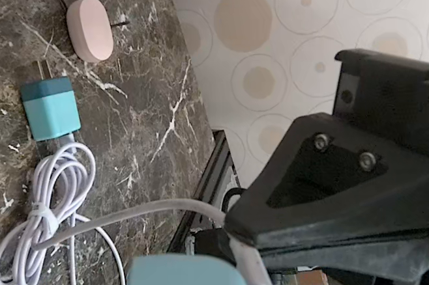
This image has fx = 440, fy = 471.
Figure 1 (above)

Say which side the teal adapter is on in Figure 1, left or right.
Left
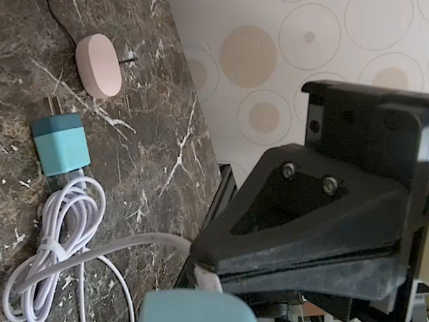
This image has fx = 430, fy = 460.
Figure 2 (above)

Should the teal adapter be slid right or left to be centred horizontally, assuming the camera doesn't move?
Right
